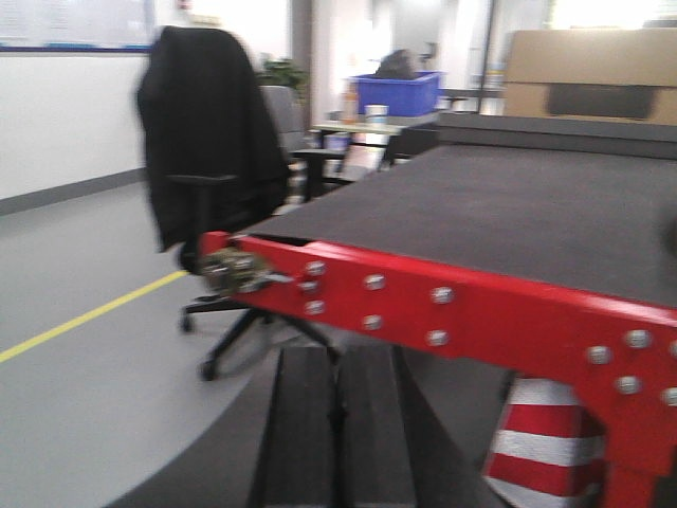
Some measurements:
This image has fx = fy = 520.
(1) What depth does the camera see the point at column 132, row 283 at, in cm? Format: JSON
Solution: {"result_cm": 274}
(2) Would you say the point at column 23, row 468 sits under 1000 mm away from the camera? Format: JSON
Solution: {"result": false}
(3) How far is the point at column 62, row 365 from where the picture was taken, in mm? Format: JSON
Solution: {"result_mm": 2037}
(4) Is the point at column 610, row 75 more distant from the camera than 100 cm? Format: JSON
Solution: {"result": true}
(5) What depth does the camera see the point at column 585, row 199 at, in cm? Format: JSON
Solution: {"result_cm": 88}
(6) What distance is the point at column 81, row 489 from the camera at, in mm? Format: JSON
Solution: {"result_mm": 1436}
